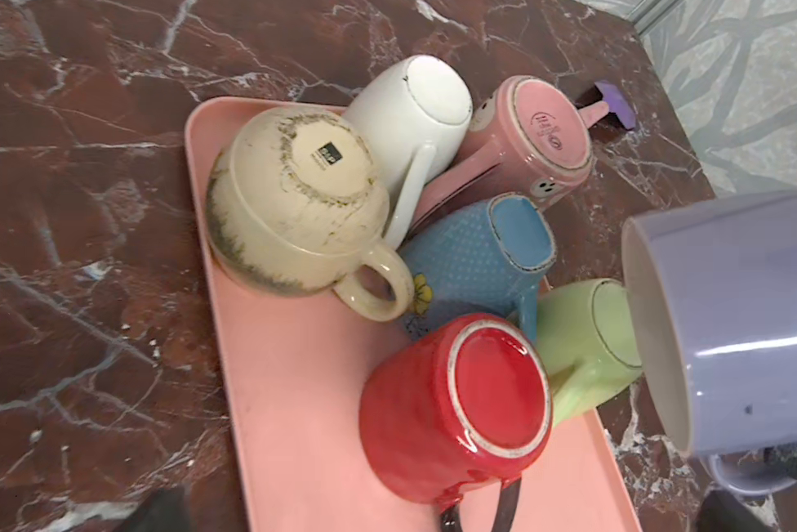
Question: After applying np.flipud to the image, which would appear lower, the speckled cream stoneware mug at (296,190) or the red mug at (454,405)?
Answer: The speckled cream stoneware mug

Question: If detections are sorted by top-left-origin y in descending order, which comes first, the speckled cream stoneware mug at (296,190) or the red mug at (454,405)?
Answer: The red mug

